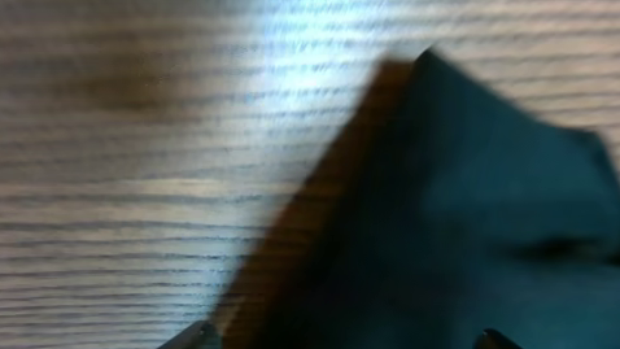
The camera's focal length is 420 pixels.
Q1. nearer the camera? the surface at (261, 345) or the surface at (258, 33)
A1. The surface at (258, 33).

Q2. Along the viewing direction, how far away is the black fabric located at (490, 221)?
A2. About 15.3cm.

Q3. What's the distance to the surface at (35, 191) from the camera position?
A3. About 13.8cm.

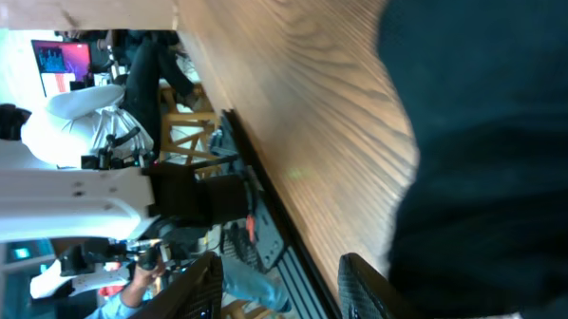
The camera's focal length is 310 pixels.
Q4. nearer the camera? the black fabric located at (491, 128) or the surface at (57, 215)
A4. The black fabric located at (491, 128).

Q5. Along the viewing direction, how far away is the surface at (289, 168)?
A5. About 37.5cm.

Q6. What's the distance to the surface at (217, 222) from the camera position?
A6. About 38.4cm.

